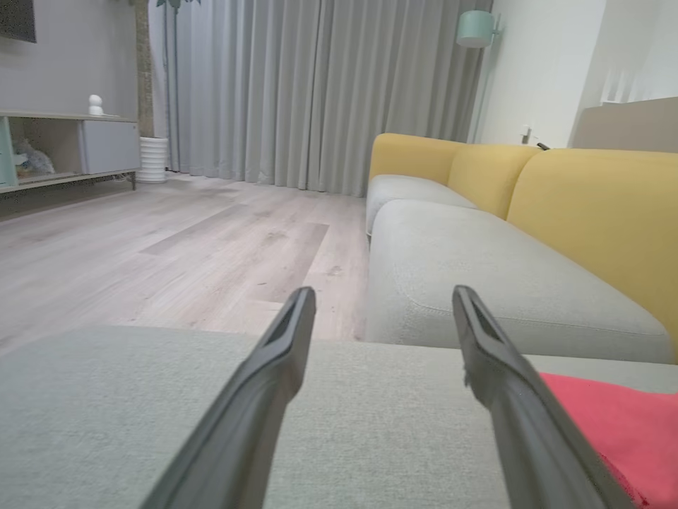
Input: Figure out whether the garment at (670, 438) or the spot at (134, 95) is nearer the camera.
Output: Looks like the garment at (670, 438).
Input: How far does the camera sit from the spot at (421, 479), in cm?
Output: Its depth is about 21.3 centimetres.
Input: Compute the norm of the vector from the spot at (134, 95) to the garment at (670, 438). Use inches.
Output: approx 139.5 inches
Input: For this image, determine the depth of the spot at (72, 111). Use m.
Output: The spot at (72, 111) sits about 2.433 metres away.
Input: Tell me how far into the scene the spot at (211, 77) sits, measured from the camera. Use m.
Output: Close to 3.398 metres.
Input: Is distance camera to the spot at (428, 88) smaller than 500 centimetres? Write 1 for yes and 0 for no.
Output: 1
